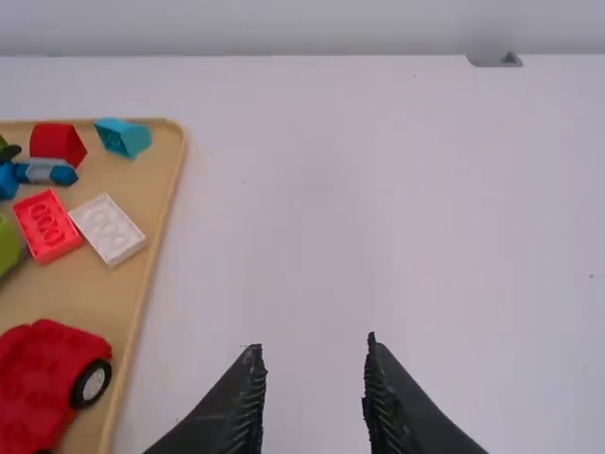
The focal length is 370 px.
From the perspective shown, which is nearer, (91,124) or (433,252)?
(433,252)

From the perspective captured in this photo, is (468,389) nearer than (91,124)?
Yes

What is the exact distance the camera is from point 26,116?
38.6cm

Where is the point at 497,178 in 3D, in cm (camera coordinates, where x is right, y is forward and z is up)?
(17.1, 33.6, 4.8)

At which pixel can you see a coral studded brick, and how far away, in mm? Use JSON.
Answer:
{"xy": [47, 226], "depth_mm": 278}

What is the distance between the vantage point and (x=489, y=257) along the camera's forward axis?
0.28 m

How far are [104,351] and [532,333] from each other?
0.27 meters

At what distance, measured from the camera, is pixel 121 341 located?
0.24 metres

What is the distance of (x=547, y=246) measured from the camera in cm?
29.0

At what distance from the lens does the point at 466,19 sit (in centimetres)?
46.7

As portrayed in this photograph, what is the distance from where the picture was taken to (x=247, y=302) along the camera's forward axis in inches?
10.18

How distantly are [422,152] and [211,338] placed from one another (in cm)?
25.4

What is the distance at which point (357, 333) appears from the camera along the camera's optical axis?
245 millimetres

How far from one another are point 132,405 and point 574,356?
0.28 m

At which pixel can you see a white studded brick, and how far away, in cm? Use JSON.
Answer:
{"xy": [109, 230], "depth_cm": 27.7}

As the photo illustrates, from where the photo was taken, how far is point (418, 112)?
1.305ft

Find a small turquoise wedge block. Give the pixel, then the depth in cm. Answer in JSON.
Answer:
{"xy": [124, 137], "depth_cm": 32.9}

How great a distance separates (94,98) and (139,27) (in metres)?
0.12

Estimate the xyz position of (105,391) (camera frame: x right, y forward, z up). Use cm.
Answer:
(-12.2, 21.7, -9.5)

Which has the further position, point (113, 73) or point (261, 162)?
point (113, 73)
